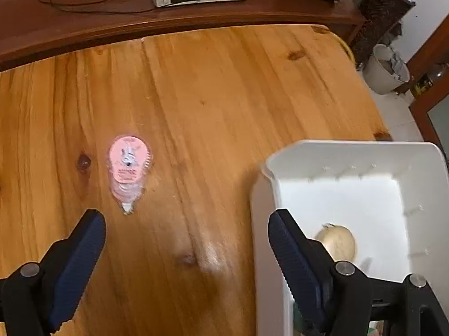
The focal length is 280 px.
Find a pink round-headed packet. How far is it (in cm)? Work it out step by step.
Position in the image: (127, 172)
Endpoints: (117, 201), (135, 136)
Apparent span = sqrt((135 - 117)**2 + (201 - 136)**2) = 67 px
Physical span ~ 6.7 cm
Depth = focal length * physical span / apparent span = 280 * 6.7 / 67 = 28.0 cm
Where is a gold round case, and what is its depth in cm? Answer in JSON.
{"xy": [339, 241], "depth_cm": 24.4}
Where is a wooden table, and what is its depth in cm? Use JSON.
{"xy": [183, 112], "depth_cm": 31.4}
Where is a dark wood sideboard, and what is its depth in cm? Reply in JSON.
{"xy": [139, 18], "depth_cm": 77.9}
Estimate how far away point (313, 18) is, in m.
0.905
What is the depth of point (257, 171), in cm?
29.1
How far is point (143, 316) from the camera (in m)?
0.220
